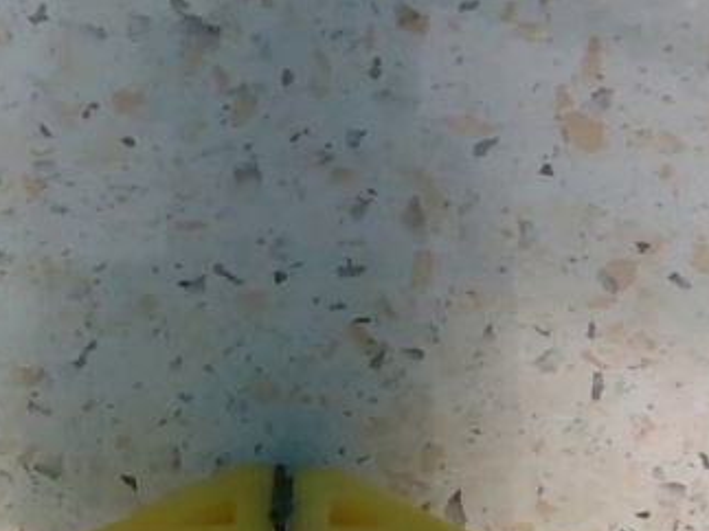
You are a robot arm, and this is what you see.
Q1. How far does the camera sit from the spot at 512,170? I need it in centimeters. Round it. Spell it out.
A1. Nine centimetres.

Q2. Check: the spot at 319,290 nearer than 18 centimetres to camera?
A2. Yes.

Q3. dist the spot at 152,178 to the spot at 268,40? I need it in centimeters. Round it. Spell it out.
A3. Two centimetres.

